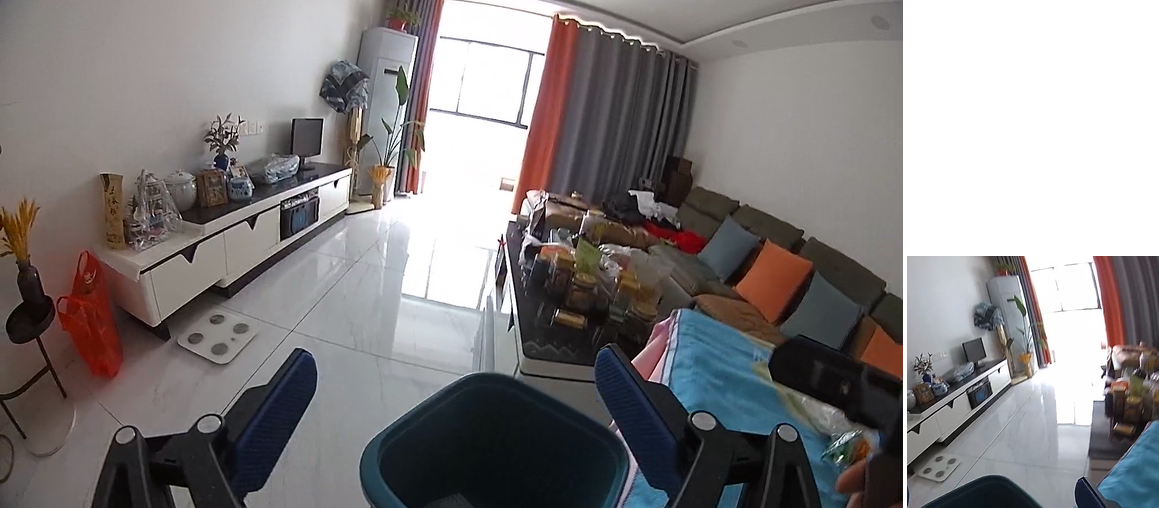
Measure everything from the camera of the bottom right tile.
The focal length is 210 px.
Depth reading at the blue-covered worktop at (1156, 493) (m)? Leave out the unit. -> 0.19
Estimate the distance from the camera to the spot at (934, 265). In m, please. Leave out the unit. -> 2.13
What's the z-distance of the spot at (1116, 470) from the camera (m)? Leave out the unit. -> 0.24
